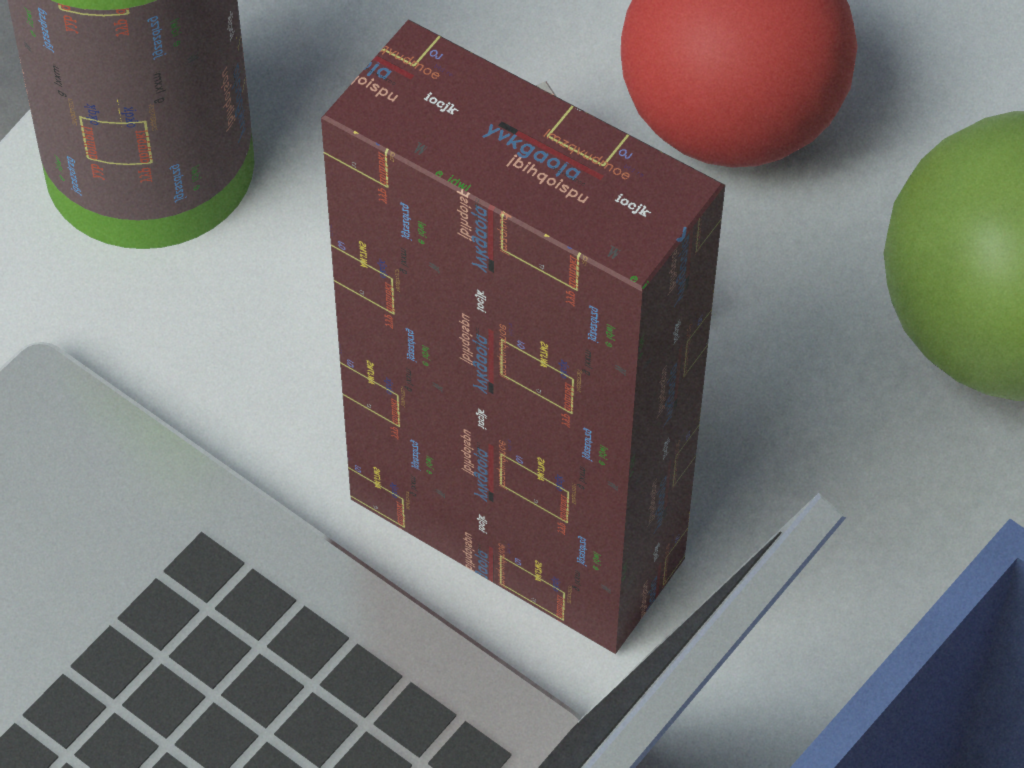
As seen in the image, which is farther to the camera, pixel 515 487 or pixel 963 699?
pixel 515 487

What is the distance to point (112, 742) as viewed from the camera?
80.7 cm

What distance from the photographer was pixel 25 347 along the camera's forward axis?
87.9 cm

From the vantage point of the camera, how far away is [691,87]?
88.5 cm

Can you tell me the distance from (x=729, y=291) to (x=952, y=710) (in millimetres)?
231

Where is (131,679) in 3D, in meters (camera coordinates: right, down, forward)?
(-0.104, 0.081, 0.818)

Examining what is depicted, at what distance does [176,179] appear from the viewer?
0.887 meters

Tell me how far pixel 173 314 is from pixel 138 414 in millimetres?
45

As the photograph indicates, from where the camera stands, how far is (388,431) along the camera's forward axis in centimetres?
81.6

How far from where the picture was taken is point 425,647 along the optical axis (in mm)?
825

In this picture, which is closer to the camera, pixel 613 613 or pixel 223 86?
pixel 613 613

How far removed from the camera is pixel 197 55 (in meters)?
0.849

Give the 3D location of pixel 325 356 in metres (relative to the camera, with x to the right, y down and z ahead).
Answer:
(-0.055, -0.008, 0.891)

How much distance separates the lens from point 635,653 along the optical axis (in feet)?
2.748

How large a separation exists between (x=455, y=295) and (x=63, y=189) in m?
0.206

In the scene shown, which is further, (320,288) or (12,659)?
(320,288)

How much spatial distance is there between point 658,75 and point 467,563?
6.23 inches
